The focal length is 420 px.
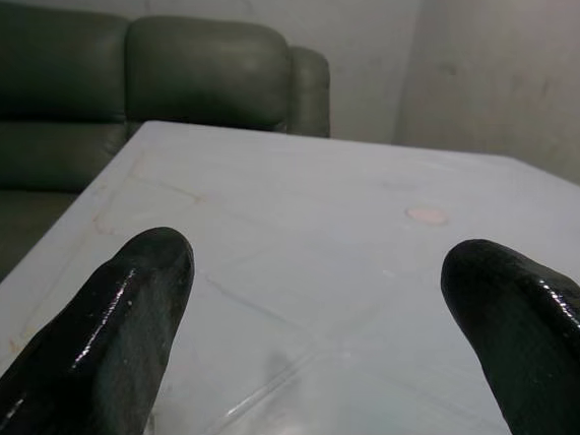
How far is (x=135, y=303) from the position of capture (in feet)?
0.227

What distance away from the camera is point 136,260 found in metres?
0.078

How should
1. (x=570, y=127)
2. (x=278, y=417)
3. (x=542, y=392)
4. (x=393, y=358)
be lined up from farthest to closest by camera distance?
1. (x=570, y=127)
2. (x=393, y=358)
3. (x=278, y=417)
4. (x=542, y=392)

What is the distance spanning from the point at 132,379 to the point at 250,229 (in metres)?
0.328

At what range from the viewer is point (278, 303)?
11.45 inches

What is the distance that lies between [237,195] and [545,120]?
856 mm

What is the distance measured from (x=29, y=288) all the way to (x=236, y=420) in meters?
0.173

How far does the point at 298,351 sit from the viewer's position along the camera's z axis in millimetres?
248

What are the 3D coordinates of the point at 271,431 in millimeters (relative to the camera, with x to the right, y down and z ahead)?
(-9, 102, 196)

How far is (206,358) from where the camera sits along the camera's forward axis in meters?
0.234

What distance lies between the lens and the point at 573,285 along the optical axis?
0.073 meters

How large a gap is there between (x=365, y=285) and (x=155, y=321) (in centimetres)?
26.5

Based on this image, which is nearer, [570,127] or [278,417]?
[278,417]

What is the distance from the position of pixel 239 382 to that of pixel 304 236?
0.193m

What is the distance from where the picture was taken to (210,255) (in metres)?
0.343

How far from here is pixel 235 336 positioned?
0.253 metres

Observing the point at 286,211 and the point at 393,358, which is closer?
the point at 393,358

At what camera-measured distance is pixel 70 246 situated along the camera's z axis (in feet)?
1.082

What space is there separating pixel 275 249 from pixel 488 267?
0.935 ft

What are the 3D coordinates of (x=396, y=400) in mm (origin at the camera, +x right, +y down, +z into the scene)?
(58, 99, 221)

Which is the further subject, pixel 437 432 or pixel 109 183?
pixel 109 183

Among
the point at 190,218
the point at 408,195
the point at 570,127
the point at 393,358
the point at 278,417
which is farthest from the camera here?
the point at 570,127

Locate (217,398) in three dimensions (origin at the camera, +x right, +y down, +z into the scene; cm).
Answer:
(-3.7, 9.2, 20.9)
